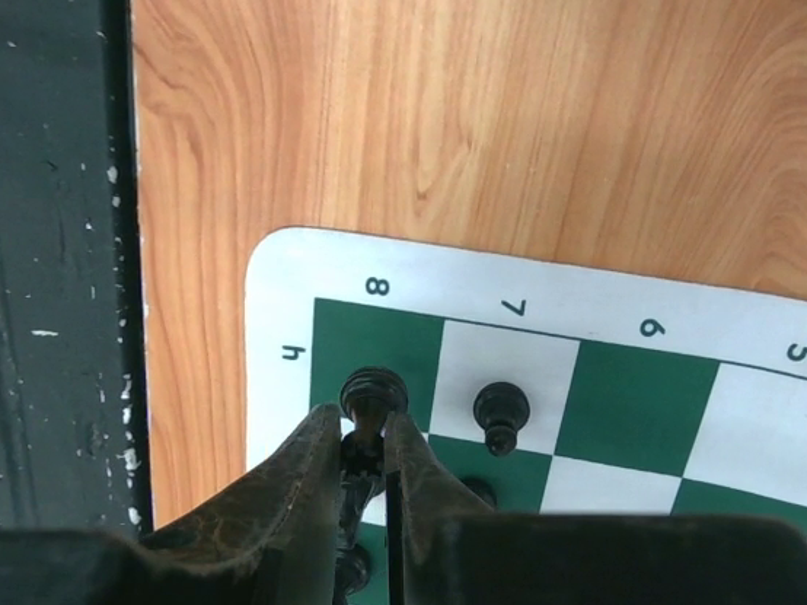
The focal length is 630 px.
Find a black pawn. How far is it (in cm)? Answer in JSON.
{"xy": [503, 407], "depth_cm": 17.5}
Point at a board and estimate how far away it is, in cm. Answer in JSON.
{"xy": [730, 401], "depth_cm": 16.9}
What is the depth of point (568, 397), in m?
0.176
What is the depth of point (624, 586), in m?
0.032
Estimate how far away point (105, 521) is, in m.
0.226
